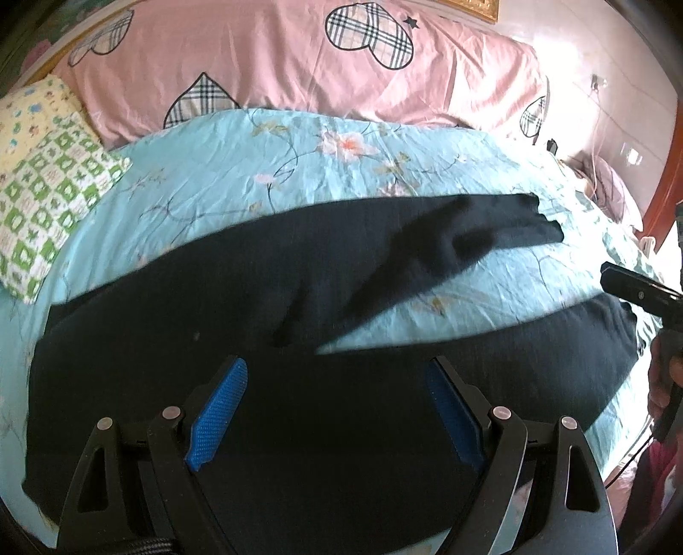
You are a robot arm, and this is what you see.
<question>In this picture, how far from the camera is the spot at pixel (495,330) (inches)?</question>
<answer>7.3 inches</answer>
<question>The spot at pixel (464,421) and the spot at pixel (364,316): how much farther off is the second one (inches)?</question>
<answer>5.5 inches</answer>
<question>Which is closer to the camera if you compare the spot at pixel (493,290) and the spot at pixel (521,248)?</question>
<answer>the spot at pixel (493,290)</answer>
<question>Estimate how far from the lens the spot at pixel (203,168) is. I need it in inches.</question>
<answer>13.8 inches</answer>
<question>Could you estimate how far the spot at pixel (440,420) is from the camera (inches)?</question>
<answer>5.6 inches</answer>
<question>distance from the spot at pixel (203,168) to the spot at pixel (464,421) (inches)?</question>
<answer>17.4 inches</answer>
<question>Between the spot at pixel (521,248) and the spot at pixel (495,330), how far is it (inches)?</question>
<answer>6.0 inches</answer>
